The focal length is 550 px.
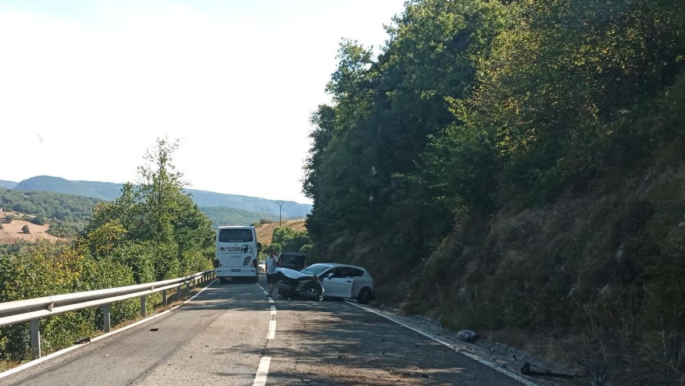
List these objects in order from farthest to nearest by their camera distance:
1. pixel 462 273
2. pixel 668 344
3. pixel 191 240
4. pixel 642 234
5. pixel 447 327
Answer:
pixel 191 240, pixel 462 273, pixel 447 327, pixel 642 234, pixel 668 344

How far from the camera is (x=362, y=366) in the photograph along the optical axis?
7.65 m

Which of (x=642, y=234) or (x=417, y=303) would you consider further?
(x=417, y=303)

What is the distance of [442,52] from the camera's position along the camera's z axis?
91.6 feet

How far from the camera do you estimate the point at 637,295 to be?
8867mm

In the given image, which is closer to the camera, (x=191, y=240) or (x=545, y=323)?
(x=545, y=323)

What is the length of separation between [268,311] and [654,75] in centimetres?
1199

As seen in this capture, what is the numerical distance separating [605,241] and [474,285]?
543 cm

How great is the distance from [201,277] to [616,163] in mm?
23650

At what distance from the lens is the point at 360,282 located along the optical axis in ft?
71.6

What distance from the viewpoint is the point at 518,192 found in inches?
680

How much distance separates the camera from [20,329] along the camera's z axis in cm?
888

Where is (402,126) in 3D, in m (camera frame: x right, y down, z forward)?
(3.57, -3.96, 32.84)

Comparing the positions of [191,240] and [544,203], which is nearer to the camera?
[544,203]

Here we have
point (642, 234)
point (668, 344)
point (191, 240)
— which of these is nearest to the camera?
point (668, 344)

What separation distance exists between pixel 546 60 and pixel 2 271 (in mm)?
14030

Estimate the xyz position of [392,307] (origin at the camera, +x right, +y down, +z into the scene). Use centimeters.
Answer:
(191, 438, 2114)

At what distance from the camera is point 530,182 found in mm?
16625

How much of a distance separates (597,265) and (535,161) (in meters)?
7.09

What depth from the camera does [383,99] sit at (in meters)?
34.3

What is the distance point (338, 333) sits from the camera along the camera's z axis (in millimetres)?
11320

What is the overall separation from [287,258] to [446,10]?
16.8 meters

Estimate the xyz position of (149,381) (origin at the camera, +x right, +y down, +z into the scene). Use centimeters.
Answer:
(-219, 213, 628)
